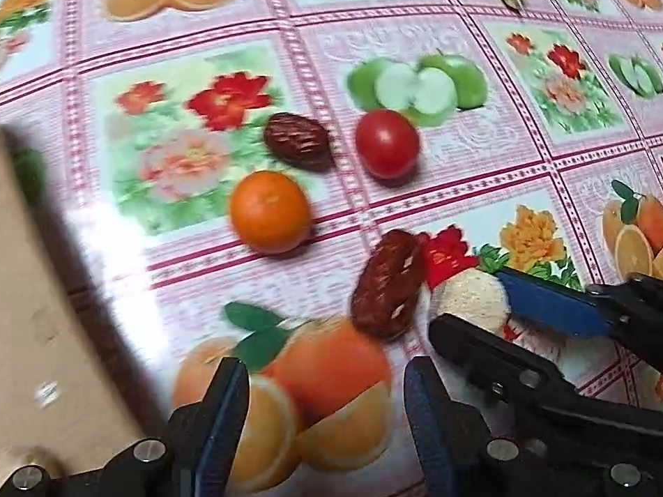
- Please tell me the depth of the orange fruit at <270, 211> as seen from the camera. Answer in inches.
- Estimated at 6.4 in.
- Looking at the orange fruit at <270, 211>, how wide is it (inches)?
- About 1.2 in across.
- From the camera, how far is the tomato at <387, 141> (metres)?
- It's about 0.180 m away.
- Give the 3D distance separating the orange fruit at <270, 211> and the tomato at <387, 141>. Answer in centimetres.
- My estimate is 6.0 cm.
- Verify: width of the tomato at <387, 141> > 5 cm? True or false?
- false
